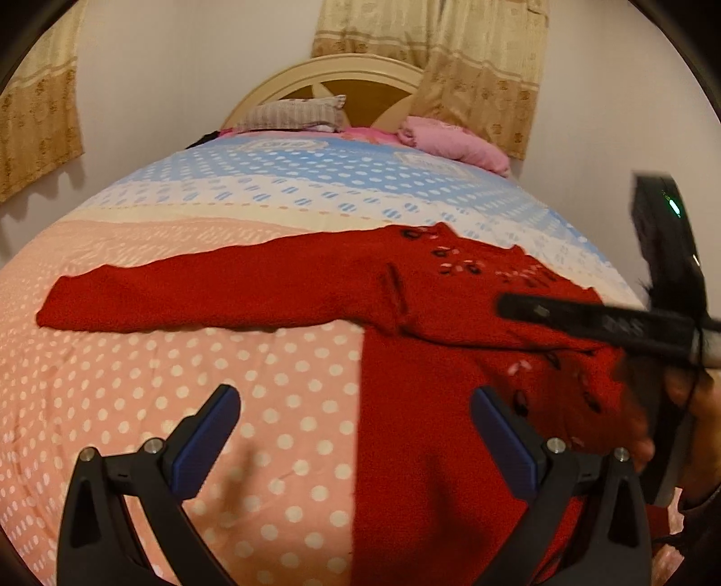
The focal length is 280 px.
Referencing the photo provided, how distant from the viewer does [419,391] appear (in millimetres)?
179

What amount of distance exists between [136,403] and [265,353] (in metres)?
0.109

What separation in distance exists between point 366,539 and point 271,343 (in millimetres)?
153

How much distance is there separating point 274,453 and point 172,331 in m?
0.135

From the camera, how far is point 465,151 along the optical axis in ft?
3.588

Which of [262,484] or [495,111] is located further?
[495,111]

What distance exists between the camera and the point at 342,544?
0.107m

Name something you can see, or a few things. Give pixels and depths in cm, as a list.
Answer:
- bed (180, 397): 15.6 cm
- pink pillow (455, 139): 109.1 cm
- red knitted sweater (424, 406): 17.0 cm
- striped pillow (293, 112): 122.9 cm

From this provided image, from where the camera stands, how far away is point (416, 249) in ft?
1.108

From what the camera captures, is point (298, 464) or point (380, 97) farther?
point (380, 97)

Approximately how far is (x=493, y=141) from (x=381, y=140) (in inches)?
33.50

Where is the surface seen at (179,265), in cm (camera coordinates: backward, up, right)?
(-25.6, 4.7, -19.0)

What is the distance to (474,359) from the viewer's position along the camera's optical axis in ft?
0.661

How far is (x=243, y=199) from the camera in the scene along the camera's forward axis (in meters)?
0.412

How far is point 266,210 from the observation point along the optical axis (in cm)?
38.6

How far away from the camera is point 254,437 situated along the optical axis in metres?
0.147

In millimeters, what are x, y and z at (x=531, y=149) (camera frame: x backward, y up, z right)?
(-1419, 1136, 1284)

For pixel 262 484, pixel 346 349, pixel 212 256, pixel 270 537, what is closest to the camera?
pixel 270 537
